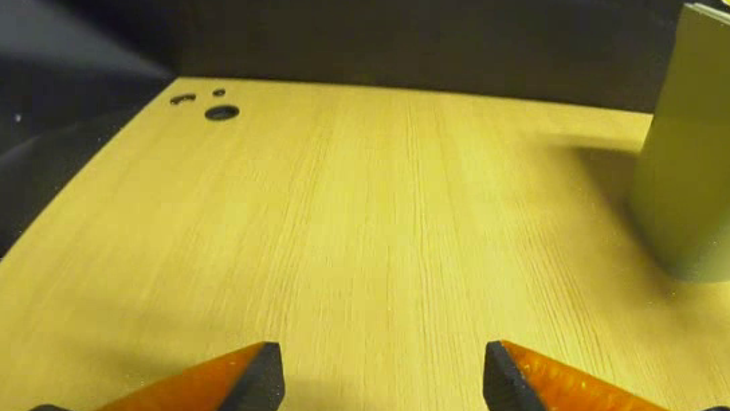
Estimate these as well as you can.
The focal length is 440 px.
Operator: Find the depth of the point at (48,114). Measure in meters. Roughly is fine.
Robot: The point at (48,114) sits about 0.59 m away.
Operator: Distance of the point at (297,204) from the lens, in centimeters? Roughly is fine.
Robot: Estimated at 47 cm.
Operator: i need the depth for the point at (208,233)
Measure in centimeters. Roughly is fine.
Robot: About 42 cm.
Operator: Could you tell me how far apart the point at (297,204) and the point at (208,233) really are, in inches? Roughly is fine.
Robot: About 4 in apart.
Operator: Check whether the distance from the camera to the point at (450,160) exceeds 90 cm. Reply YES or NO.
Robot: NO
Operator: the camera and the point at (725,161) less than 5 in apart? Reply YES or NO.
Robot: NO
